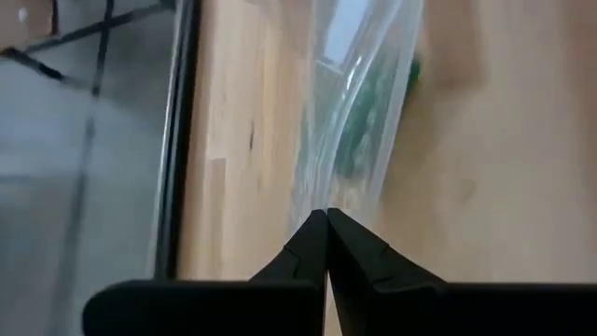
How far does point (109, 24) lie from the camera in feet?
6.266

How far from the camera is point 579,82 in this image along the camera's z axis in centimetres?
23.0

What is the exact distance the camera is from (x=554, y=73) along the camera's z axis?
23.7cm

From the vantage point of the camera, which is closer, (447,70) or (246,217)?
(447,70)

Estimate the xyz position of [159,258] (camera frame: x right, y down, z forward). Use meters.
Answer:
(-0.155, 0.096, 0.333)

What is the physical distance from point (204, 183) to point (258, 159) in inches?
2.93

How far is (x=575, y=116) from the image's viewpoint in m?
0.227

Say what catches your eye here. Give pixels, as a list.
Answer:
- clear plastic bag (359, 103)

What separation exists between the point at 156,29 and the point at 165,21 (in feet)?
0.244

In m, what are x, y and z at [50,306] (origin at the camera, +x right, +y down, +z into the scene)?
(-1.361, 0.739, 1.631)

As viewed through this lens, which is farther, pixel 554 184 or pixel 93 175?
pixel 93 175

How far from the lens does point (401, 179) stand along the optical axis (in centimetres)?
26.6

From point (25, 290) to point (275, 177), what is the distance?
2221 mm

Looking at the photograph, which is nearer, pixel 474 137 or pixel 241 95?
pixel 474 137

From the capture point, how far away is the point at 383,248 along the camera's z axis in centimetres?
7.3

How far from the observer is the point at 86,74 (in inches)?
75.31

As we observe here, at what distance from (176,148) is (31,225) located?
214.3 centimetres

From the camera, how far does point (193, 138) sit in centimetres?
36.8
